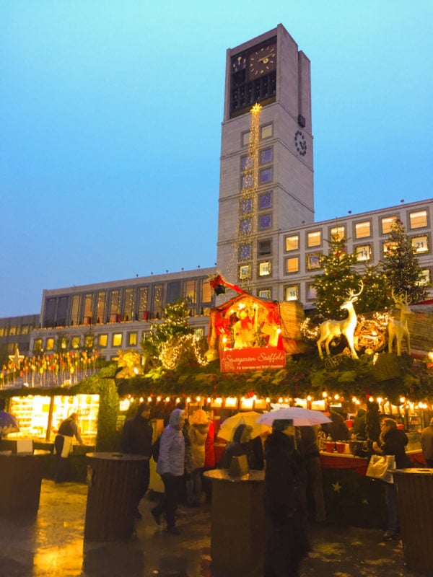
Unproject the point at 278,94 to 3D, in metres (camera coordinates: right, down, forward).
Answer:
(8.21, -25.57, 62.78)

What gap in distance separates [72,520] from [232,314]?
256 inches

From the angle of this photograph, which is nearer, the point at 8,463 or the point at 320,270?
the point at 8,463

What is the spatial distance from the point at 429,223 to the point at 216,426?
41.4 metres

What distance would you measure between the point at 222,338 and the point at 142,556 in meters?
6.89

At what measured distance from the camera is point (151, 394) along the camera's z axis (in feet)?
42.8

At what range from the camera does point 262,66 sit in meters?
67.1

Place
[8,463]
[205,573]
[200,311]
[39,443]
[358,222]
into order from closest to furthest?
[205,573] < [8,463] < [39,443] < [358,222] < [200,311]

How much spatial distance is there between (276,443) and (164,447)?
9.71ft

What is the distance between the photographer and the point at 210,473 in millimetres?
6848

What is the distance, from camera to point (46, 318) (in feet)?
246

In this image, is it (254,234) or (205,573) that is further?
(254,234)

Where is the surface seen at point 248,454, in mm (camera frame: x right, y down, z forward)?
(595, 3084, 8852)

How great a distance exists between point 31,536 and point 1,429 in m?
2.80

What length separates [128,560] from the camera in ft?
21.2

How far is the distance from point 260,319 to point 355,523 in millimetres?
5215

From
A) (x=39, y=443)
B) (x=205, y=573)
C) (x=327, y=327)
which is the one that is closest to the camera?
(x=205, y=573)

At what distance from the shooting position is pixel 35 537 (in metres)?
7.47

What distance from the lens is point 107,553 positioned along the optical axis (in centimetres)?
674

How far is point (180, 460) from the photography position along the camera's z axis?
8.24m

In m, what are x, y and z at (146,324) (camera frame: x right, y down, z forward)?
(-9.55, 4.85, 64.81)

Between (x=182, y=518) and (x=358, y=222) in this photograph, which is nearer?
(x=182, y=518)

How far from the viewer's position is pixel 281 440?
6086 mm
